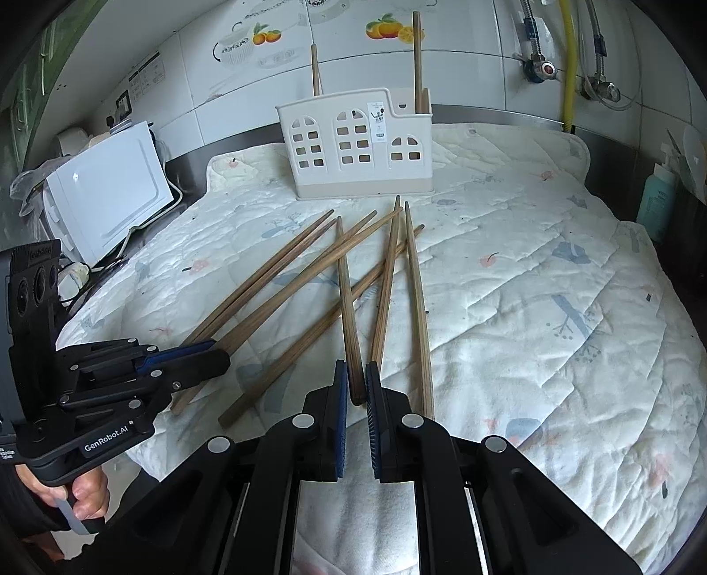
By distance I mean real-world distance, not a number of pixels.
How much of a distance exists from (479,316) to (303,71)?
1.689 ft

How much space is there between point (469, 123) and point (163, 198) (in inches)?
27.10

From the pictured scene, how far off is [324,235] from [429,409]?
0.200 metres

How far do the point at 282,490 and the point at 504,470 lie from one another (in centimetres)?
5.7

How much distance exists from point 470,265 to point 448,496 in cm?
18.4

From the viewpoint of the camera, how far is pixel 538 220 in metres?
0.246

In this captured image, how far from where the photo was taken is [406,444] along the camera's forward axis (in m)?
0.074

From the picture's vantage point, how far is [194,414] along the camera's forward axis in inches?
5.37

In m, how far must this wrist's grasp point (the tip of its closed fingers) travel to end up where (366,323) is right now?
0.051

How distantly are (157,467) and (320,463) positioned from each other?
131 millimetres

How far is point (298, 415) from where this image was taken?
81 millimetres

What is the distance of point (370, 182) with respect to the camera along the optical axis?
12.70 inches

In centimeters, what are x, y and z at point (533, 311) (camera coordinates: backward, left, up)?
(-15.6, -12.3, -0.7)

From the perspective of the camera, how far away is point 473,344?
5.83 inches

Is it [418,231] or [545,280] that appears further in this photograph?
[418,231]

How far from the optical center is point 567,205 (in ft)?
0.889

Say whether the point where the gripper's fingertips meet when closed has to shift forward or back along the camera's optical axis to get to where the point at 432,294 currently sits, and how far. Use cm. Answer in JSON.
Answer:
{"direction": "forward", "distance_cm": 5.5}

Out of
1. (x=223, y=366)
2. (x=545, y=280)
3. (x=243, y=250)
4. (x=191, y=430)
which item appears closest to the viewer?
(x=191, y=430)

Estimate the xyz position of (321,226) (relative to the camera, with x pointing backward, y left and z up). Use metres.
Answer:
(-0.284, 0.033, 0.080)

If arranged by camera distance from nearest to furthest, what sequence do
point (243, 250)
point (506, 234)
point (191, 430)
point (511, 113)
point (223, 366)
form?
point (191, 430) → point (223, 366) → point (506, 234) → point (243, 250) → point (511, 113)

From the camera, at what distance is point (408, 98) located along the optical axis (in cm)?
28.3

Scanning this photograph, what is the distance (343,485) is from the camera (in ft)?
0.330

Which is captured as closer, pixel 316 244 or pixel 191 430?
pixel 191 430

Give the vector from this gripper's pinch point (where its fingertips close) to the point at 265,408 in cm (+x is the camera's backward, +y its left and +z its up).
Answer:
(-0.8, 4.9, -2.2)

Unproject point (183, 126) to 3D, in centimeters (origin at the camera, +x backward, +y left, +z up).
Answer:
(-48.3, 42.7, 44.1)

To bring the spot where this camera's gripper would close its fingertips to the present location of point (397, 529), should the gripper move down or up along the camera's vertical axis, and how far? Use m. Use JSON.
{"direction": "down", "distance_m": 0.058}

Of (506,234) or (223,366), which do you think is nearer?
(223,366)
